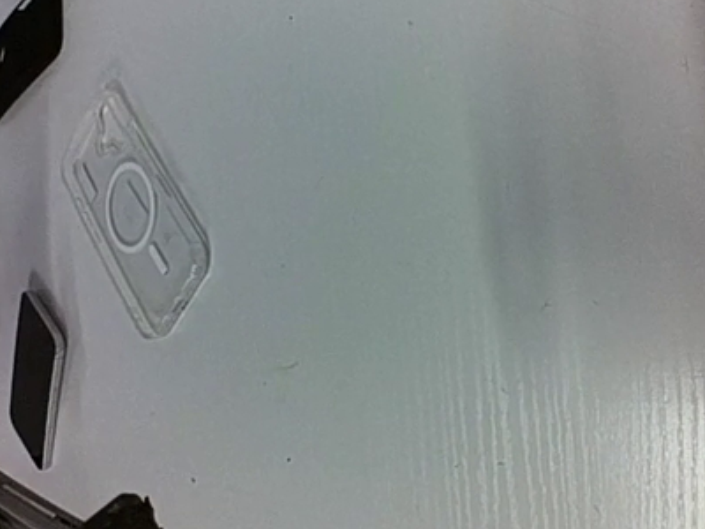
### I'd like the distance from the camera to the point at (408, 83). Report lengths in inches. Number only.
9.2

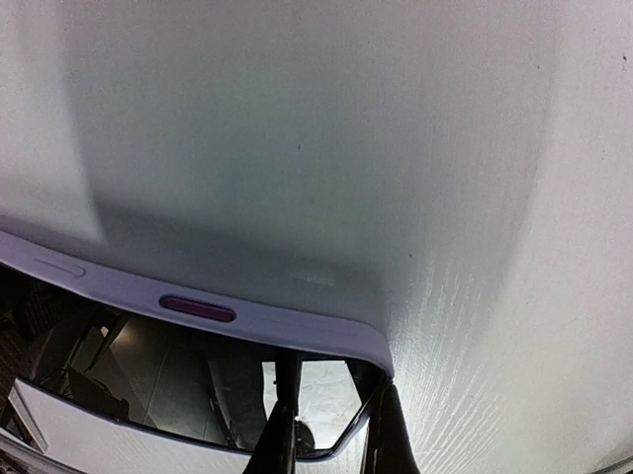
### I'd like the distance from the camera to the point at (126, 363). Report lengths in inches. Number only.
3.6

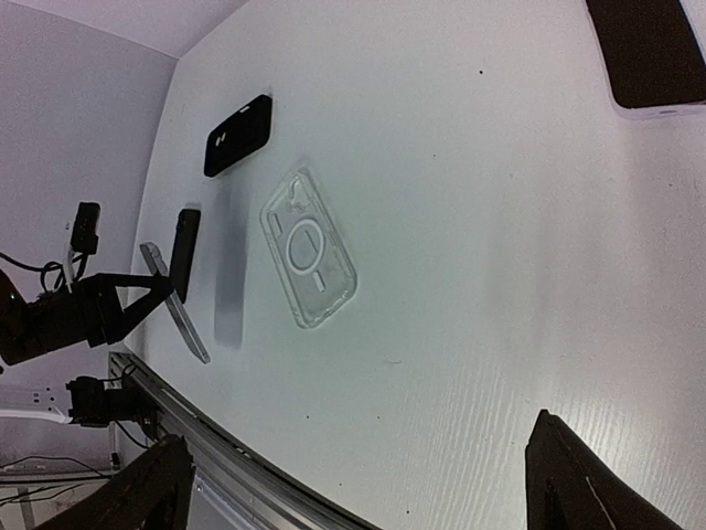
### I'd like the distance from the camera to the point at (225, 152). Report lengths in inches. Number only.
19.6

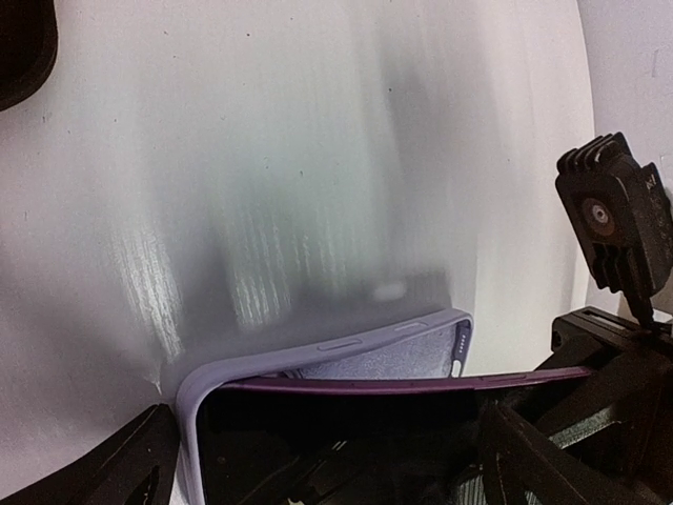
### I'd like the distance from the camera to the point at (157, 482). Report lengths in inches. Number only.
3.1

